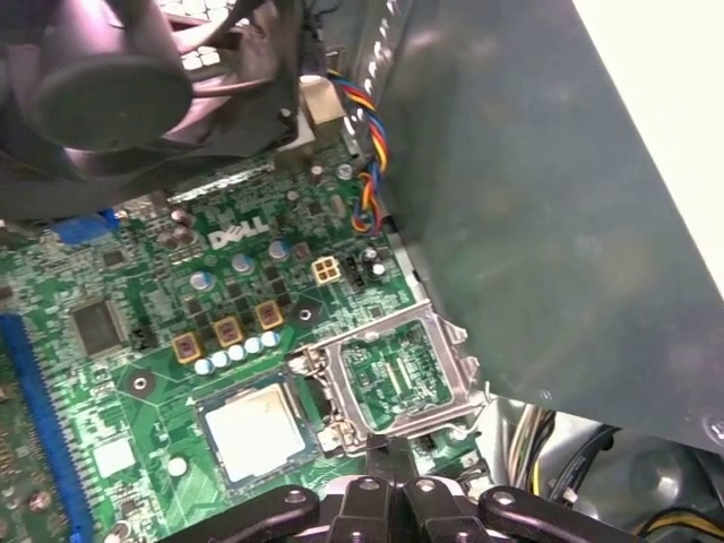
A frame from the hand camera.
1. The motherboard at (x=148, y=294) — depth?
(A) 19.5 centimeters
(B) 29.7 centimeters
(A)
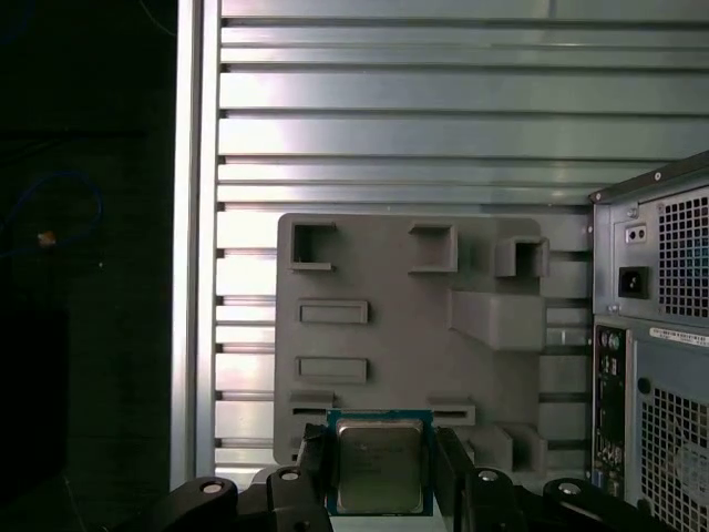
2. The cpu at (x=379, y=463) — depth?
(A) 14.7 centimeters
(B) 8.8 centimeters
(A)
